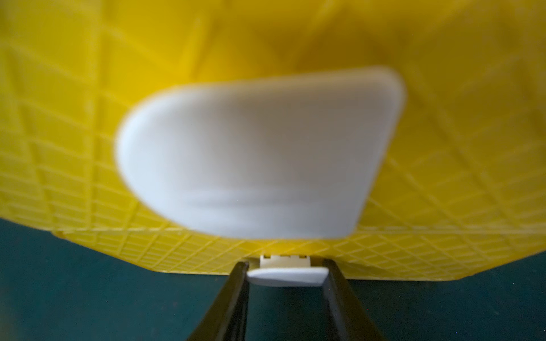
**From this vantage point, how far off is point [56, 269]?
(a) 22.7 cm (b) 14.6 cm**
b

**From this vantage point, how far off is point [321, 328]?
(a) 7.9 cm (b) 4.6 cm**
a

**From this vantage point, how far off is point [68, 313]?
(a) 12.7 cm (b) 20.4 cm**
a

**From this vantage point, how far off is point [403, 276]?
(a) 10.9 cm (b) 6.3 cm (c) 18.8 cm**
a

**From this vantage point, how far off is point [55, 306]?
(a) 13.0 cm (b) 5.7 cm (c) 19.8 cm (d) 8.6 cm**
a

